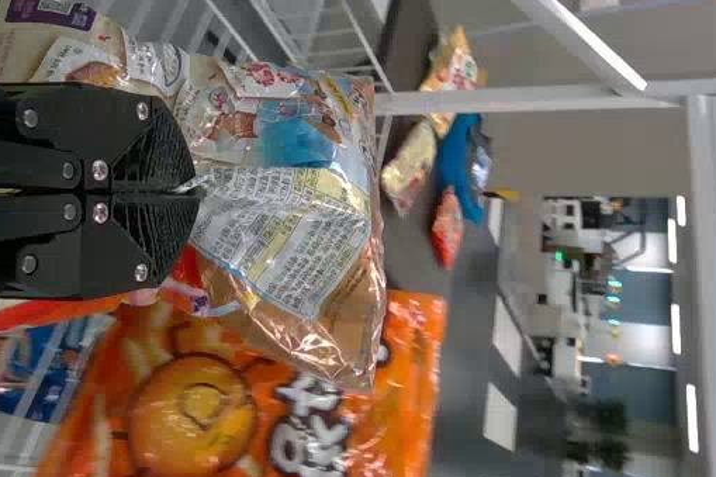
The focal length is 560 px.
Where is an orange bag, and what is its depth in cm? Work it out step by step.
Location: (180, 408)
Edges: (82, 388), (432, 413)
Span in the image = sqrt((432 - 82)^2 + (413 - 388)^2) = 351 px
True span ≈ 20.6 cm
Depth = focal length * true span / span in the image = 560 * 20.6 / 351 = 32.9 cm
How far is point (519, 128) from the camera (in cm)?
199.6
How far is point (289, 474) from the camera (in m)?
0.32
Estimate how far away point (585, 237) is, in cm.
826.7
